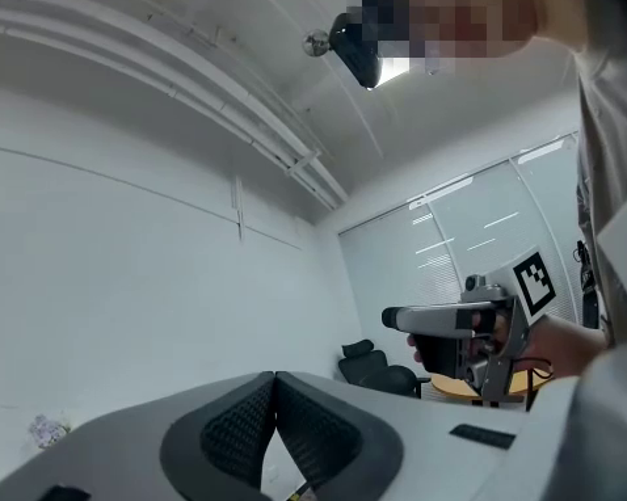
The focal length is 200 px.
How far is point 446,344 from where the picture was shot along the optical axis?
180mm

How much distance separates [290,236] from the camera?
203.4 cm

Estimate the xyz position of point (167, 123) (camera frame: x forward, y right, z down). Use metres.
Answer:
(1.124, -1.037, -1.000)

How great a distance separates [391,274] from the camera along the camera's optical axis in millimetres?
2060

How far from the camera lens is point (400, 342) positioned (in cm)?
180.6

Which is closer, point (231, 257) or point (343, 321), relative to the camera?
point (231, 257)

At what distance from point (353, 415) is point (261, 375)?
2.28 inches

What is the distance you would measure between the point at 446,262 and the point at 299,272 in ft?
4.744

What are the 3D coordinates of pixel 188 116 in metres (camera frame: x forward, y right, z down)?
(1.367, -1.028, -1.225)

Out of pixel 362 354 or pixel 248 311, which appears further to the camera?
pixel 362 354

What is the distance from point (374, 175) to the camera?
8.094 ft

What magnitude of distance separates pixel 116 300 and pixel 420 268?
7.650 ft

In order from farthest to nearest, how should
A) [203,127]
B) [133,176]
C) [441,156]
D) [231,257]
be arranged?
[441,156], [203,127], [231,257], [133,176]

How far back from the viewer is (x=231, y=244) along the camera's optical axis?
1253mm

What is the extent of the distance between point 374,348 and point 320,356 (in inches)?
24.48

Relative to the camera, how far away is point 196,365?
2.366ft

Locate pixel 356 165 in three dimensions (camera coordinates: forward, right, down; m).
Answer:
(2.642, 0.591, -1.142)

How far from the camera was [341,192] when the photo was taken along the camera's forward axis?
237.6 cm

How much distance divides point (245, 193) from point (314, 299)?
1.196 metres

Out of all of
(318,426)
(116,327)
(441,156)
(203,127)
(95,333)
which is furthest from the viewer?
(441,156)

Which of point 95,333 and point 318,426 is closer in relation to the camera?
point 318,426

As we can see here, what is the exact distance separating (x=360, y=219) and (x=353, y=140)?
4.197 feet

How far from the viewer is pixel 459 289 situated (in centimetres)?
170.1
